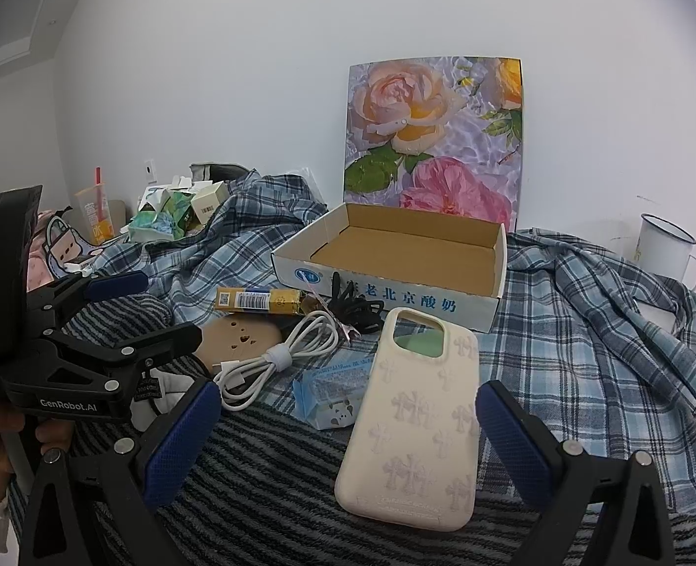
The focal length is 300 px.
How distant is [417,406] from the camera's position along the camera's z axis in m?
0.156

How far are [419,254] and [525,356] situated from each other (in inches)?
7.83

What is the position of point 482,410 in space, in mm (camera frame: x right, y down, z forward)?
(51, 48, 100)

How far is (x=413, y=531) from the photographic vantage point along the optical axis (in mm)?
110

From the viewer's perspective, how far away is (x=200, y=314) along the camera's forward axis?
314 millimetres

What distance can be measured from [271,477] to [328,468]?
3.3cm

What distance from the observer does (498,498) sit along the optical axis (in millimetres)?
119

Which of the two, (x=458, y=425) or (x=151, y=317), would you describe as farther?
(x=151, y=317)

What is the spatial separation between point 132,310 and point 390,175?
0.416 m

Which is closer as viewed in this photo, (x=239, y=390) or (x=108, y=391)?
(x=108, y=391)

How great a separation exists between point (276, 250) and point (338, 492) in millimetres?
265

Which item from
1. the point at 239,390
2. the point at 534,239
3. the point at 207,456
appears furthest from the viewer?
the point at 534,239

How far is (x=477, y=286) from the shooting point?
317 millimetres

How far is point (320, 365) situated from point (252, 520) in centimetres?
13.9

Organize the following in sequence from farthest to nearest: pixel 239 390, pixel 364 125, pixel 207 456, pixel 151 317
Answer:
pixel 364 125 > pixel 151 317 > pixel 239 390 > pixel 207 456

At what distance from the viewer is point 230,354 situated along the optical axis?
0.753ft

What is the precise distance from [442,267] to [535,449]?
11.97 inches

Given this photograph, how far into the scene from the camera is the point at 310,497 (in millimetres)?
130

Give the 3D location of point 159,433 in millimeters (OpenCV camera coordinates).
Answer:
(-54, 42, 66)

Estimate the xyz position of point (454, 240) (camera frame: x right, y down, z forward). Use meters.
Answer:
(0.148, -0.060, 0.403)

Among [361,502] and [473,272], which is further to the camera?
[473,272]

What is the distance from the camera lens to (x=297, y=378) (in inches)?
8.91

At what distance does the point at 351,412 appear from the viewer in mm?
176
